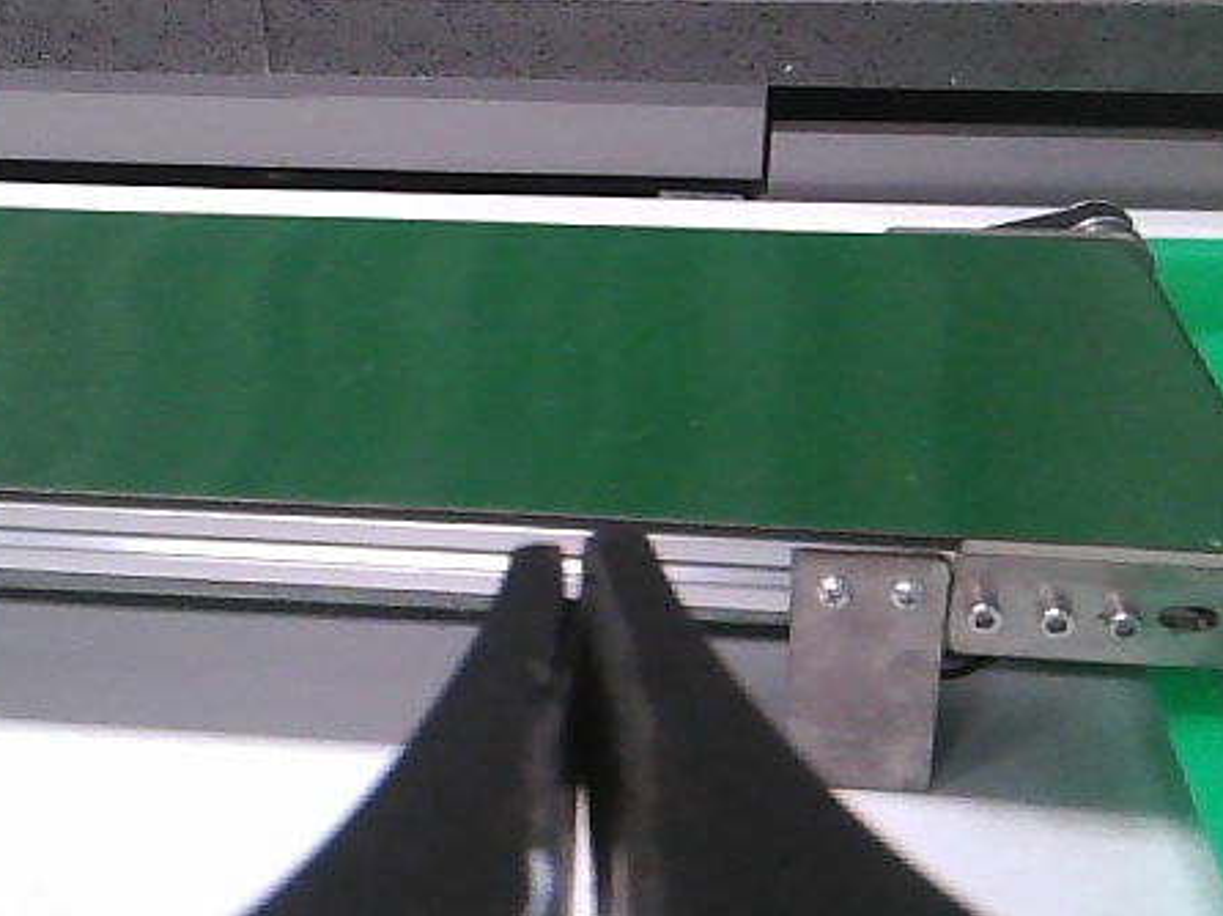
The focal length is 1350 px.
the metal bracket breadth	3.3 cm.
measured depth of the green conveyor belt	35.4 cm.
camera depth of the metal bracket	30.2 cm.
